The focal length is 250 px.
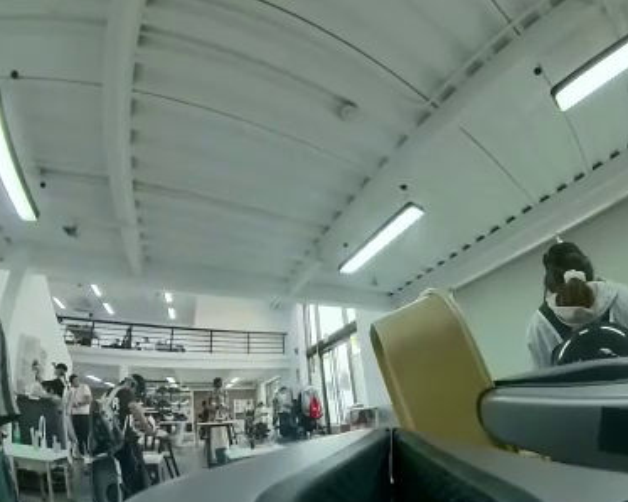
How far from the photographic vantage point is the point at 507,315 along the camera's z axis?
2.69 metres

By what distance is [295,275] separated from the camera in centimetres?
365.5

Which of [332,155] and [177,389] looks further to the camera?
[177,389]

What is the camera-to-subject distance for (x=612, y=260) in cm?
166.8

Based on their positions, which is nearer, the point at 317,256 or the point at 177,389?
the point at 317,256

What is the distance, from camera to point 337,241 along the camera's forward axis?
289.8 cm

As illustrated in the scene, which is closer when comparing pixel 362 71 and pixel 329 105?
pixel 362 71

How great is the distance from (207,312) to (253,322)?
90.9 centimetres

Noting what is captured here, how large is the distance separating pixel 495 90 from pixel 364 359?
442.4 centimetres

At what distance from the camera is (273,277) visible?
3.81m

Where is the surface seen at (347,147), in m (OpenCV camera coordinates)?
(0.241, -0.840, 2.062)

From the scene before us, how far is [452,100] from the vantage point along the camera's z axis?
1.59m

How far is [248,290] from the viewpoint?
3.63 metres

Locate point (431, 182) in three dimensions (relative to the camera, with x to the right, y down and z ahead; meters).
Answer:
(1.099, -0.705, 2.318)

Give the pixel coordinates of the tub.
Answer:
[435, 366]

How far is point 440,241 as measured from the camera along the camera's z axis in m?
3.17

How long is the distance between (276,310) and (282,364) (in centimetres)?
112.9

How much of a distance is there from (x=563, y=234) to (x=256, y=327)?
215.36 inches
